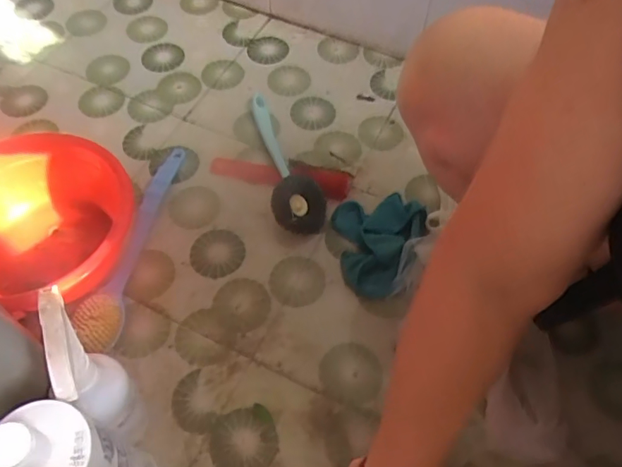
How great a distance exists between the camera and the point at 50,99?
0.840 metres

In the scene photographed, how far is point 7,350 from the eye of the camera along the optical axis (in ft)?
1.296

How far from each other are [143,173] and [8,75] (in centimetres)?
35.7

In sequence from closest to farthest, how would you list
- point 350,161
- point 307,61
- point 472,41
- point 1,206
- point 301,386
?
point 472,41, point 301,386, point 1,206, point 350,161, point 307,61

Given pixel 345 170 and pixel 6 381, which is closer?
pixel 6 381

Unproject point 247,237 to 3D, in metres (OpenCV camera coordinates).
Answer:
(-0.089, 0.005, 0.705)

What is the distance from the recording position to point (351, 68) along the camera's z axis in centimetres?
87.8

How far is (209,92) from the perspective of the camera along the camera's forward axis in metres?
0.830

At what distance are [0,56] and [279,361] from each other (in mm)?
765

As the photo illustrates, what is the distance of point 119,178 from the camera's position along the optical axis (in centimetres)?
61.6

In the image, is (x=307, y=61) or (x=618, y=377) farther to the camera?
(x=307, y=61)

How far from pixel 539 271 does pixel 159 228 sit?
1.703ft

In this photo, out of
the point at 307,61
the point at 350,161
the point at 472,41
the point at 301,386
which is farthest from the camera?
the point at 307,61

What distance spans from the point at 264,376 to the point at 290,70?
522 mm

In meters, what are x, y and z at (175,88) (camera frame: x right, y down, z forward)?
(-0.234, -0.250, 0.862)

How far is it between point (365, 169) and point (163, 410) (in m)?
0.440

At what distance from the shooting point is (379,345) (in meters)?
0.615

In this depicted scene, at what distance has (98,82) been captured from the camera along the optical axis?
860 millimetres

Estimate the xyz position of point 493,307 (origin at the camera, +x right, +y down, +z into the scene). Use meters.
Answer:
(0.127, 0.051, 0.347)

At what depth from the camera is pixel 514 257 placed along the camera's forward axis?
1.014 feet

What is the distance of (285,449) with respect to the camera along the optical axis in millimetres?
561

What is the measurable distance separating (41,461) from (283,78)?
0.678 m

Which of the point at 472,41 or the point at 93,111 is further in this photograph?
the point at 93,111
